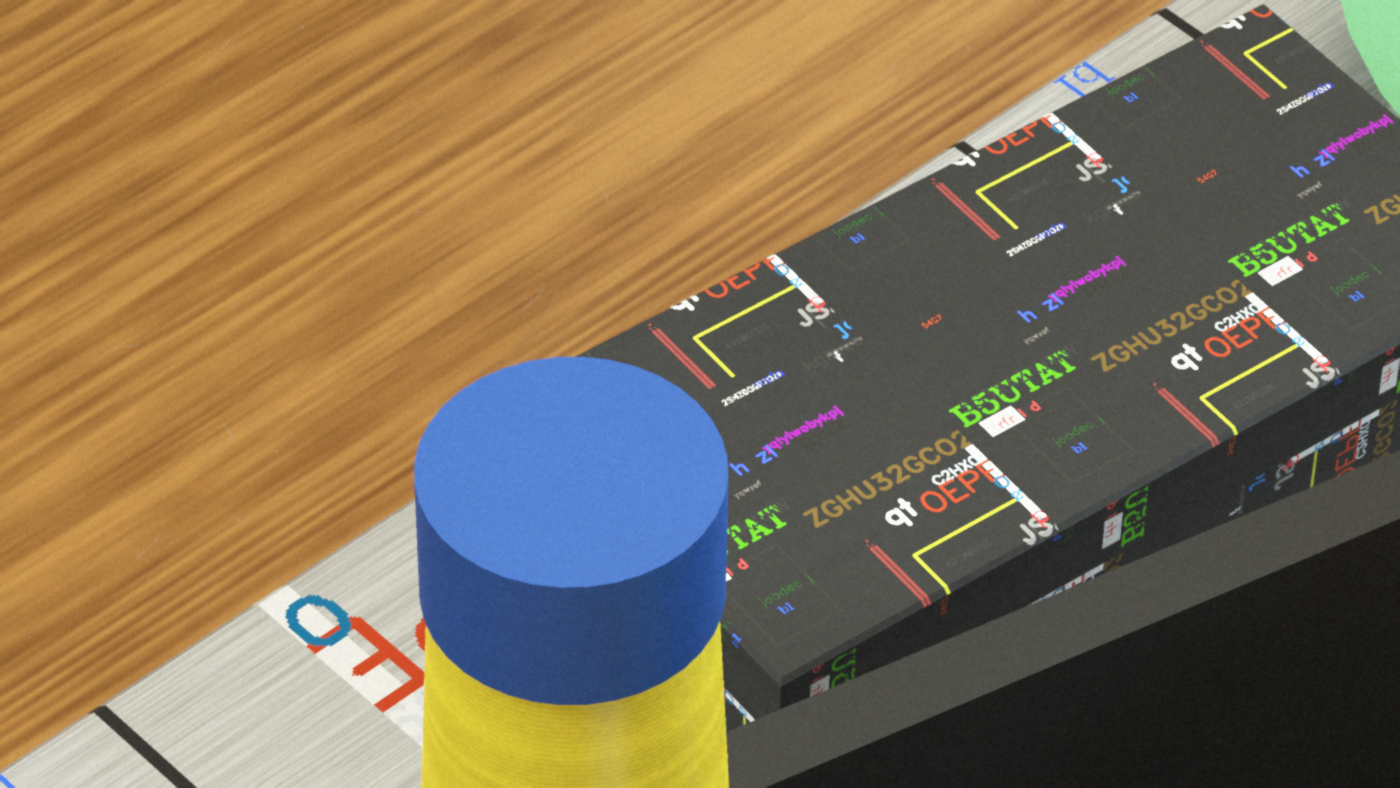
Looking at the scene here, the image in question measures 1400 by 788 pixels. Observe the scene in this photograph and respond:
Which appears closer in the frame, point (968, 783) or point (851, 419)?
point (968, 783)

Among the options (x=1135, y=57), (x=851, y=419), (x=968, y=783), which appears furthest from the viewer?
(x=1135, y=57)

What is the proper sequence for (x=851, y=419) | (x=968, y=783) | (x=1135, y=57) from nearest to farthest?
(x=968, y=783) < (x=851, y=419) < (x=1135, y=57)

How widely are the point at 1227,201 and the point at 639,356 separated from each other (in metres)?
0.09

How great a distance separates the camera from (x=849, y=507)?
767mm

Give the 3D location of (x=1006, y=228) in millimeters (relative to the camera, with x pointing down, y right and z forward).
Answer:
(-25, 46, 806)

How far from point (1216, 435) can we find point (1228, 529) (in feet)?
0.19

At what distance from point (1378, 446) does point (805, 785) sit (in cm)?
14.9

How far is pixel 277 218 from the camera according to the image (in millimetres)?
1974

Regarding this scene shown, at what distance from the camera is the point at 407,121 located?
201.0cm

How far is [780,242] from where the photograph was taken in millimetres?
1967

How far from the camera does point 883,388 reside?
2.570 feet

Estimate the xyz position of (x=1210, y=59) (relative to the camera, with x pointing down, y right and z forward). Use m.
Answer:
(-0.052, 0.079, 0.832)

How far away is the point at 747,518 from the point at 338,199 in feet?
4.02

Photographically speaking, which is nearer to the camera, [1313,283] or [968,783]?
[968,783]

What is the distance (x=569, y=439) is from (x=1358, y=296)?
0.30m

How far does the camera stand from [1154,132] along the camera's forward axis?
2.693 ft

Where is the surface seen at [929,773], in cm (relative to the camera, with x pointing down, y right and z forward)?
(5.0, 3.0, 70.7)

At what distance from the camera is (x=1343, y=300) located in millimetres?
796

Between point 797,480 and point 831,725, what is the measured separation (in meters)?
0.08

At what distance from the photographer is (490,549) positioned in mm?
508

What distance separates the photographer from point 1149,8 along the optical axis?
80.96 inches
